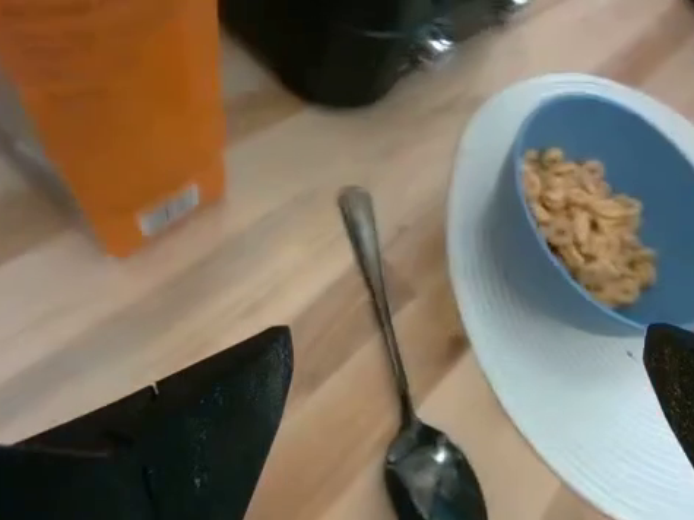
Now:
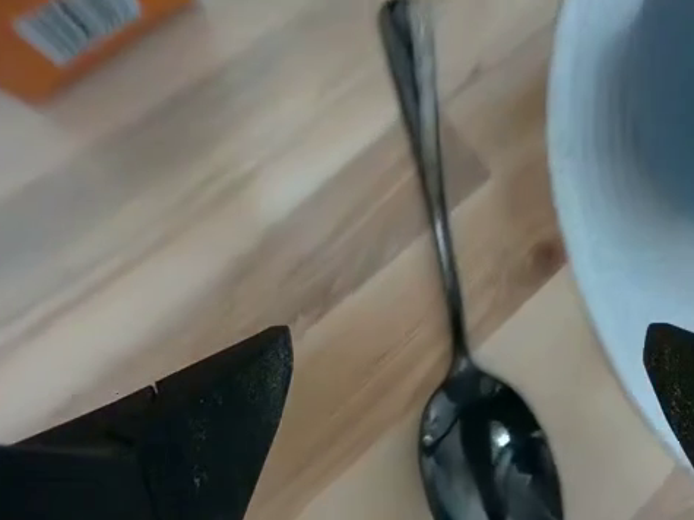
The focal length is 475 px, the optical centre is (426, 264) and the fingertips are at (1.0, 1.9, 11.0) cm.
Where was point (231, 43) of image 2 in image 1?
[246, 219]
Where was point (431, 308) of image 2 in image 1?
[385, 383]
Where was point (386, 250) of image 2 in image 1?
[353, 345]
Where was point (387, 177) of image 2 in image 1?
[351, 298]
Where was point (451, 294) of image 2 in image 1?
[398, 372]
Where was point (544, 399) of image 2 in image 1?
[466, 441]
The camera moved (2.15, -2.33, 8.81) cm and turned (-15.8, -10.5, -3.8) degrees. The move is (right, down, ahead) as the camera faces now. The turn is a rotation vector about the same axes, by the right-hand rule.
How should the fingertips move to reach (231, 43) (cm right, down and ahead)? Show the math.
Match in image 1: (246, 219)
Lens distortion: small
With the camera's turn undone = (246, 219) rotated by (15.8, 10.5, 3.8) degrees = (340, 76)
Shift in x = 340 − 231 = 109 px
Pixels from centre = 340 − 426 = -86 px
Depth = (focal length × move right − pixels from centre × move ahead) / shift = (475 × 2.15 − (-86) × 8.81) / 109 = (1021.25 − (-757.66)) / 109 = 1778.91 / 109 = 16.3 cm
Right of the camera ≈ -6.8 cm
Down from the camera ≈ -7.7 cm
Offset = (right, down, depth) − fingertips = (-6.8, -7.7, 16.3) − (1.0, 1.9, 11.0) = (-7.8, -9.6, 5.3) cm
Between the fingers? no
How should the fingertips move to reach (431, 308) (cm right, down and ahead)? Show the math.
Match in image 1: (385, 383)
Lens distortion: small
With the camera's turn undone = (385, 383) rotated by (15.8, 10.5, 3.8) degrees = (469, 249)
Shift in y = 249 − 308 = -59 px
Pixels from centre = 249 − 264 = -15 px
Depth = (focal length × move down − pixels from centre × move ahead) / shift = (475 × (-2.33) − (-15) × 8.81) / (-59) = (-1106.75 − (-132.15)) / (-59) = -974.6 / (-59) = 16.5 cm
Right of the camera = (x − centre x) × depth / focal length = (431 − 426) × 16.5 / 475 = 0.2 cm
Down from the camera = (y − centre y) × depth / focal length = (308 − 264) × 16.5 / 475 = 1.5 cm
Offset = (right, down, depth) − fingertips = (0.2, 1.5, 16.5) − (1.0, 1.9, 11.0) = (-0.8, -0.4, 5.5) cm
Between the fingers? no
